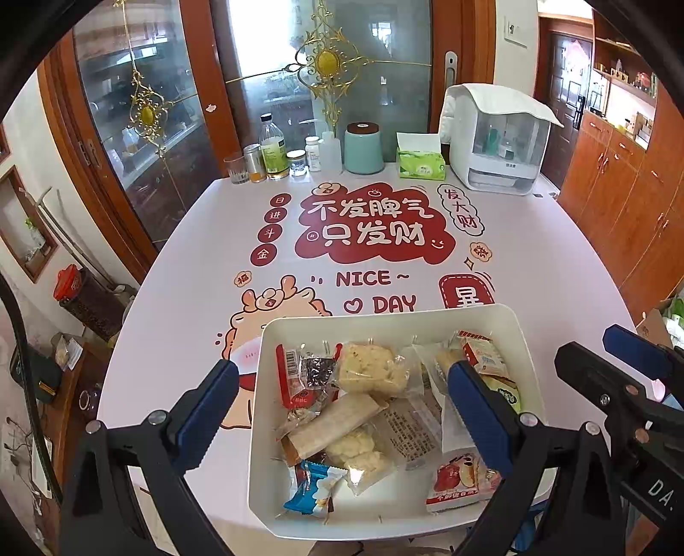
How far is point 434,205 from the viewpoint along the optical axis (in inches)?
22.41

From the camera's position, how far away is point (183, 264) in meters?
0.508

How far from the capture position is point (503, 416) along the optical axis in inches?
2.63

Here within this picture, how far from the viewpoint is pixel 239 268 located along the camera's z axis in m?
0.481

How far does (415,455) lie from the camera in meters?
0.221

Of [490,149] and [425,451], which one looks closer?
[425,451]

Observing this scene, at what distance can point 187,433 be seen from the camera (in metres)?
0.062

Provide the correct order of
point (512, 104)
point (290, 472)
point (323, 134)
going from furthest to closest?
point (323, 134), point (512, 104), point (290, 472)

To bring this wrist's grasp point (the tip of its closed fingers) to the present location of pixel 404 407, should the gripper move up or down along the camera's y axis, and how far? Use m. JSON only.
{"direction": "down", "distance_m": 0.095}

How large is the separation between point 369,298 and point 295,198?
35.9 centimetres

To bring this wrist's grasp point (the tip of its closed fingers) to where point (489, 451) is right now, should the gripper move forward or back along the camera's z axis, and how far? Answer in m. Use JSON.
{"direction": "back", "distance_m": 0.065}

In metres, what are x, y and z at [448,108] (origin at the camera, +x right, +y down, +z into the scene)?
(0.292, -0.489, 0.541)

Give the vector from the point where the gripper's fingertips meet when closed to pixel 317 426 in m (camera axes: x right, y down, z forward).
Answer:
(-0.024, 0.116, 0.130)

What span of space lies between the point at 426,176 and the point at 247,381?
0.639 m

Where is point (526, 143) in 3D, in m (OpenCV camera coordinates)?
(0.486, -0.381, 0.477)

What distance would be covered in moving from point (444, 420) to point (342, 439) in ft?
0.376

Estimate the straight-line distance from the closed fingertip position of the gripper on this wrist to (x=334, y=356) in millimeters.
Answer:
215

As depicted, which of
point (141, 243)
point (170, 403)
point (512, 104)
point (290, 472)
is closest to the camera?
point (290, 472)

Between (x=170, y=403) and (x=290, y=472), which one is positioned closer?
(x=290, y=472)

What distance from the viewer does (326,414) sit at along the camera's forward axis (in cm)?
27.3

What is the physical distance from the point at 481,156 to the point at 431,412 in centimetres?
58.5

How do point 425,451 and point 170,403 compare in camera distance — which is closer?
point 425,451

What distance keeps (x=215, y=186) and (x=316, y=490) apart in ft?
2.738

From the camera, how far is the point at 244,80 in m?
0.537

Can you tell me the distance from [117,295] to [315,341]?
4.815 ft

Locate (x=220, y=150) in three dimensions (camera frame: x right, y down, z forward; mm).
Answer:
(-379, -441, 685)

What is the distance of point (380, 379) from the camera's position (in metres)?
0.275
